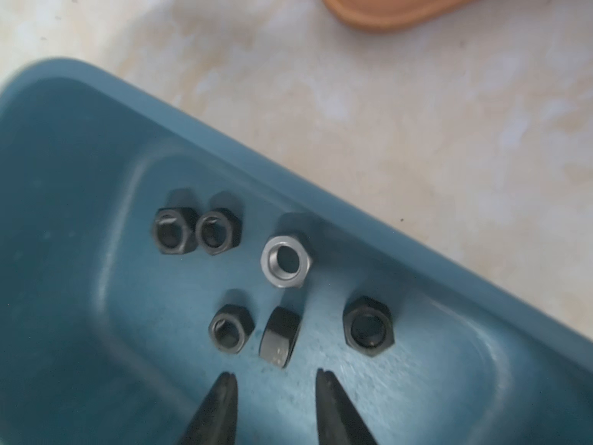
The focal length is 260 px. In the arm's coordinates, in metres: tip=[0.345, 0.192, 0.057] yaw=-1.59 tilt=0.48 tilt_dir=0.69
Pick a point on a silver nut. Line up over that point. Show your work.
Silver nut: at (286, 257)
Where the gripper would land: (297, 339)
Gap right in the image: about -0.009 m
Gap up in the image: about 0.034 m
Image right, in the arm's axes = (cos(yaw), sin(yaw)) = (cos(-1.59), sin(-1.59)) = (-0.019, -1.000)
Image up, in the arm's axes = (-sin(yaw), cos(yaw)) = (1.000, -0.019)
Move = gap right * image right + gap up * image up = -0.009 * (-0.019, -1.000) + 0.034 * (1.000, -0.019) = (0.034, 0.008) m
Goal = tip + move = (0.345, 0.192) + (0.034, 0.008) = (0.379, 0.200) m
Length of the move = sqrt(0.034^2 + 0.008^2) = 0.035 m
Lined up already (within 0.02 m)? 0.035 >= 0.02, so no
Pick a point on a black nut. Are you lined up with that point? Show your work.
Black nut: at (367, 317)
Where the gripper would land: (297, 339)
Gap right in the image: about 0.031 m
Gap up in the image: about 0.011 m
Image right, in the arm's axes = (cos(yaw), sin(yaw)) = (cos(-1.59), sin(-1.59)) = (-0.019, -1.000)
Image up, in the arm's axes = (-sin(yaw), cos(yaw)) = (1.000, -0.019)
Move = gap right * image right + gap up * image up = 0.031 * (-0.019, -1.000) + 0.011 * (1.000, -0.019) = (0.010, -0.031) m
Goal = tip + move = (0.345, 0.192) + (0.010, -0.031) = (0.355, 0.161) m
Length of the move = sqrt(0.010^2 + (-0.031)^2) = 0.033 m
Lined up (within 0.02 m)? 0.033 >= 0.02, so no
